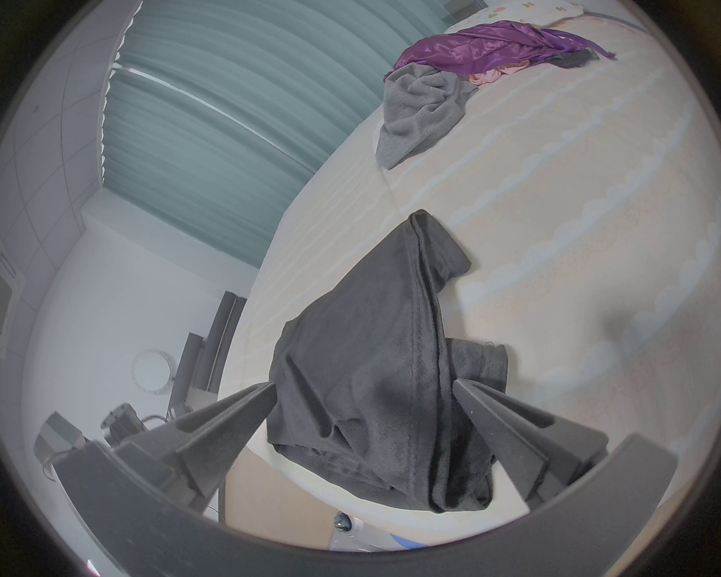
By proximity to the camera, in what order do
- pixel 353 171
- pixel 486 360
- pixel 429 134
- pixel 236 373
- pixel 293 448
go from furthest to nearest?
pixel 236 373
pixel 353 171
pixel 429 134
pixel 293 448
pixel 486 360

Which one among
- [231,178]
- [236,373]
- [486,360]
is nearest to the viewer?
[486,360]

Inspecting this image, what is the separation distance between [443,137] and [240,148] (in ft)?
5.82

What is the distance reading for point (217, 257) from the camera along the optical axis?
2155 millimetres

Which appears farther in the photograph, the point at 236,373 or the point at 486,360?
the point at 236,373

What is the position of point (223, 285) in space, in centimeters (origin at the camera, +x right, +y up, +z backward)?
(-169.8, 4.0, -210.8)

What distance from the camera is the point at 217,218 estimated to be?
1.80 meters

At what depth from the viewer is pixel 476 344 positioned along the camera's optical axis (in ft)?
0.36

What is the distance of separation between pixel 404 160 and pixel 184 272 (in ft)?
8.73

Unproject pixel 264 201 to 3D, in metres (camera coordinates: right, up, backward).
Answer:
(-0.946, 0.858, -1.700)

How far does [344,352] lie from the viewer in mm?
186

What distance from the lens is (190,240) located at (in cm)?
193.0

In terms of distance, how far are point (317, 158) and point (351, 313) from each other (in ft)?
5.38

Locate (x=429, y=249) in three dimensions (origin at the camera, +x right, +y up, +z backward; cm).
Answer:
(5.8, 3.3, -15.7)

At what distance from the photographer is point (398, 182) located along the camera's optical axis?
277 mm

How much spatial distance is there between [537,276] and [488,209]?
0.250ft

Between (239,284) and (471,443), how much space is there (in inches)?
107.26

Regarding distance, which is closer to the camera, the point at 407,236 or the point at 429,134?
the point at 407,236

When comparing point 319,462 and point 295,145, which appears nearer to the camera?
point 319,462

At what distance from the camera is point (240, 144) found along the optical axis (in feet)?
3.98

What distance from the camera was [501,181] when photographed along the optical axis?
142 mm

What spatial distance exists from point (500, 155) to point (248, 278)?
2.78 m

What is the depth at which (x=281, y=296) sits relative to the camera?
484 mm
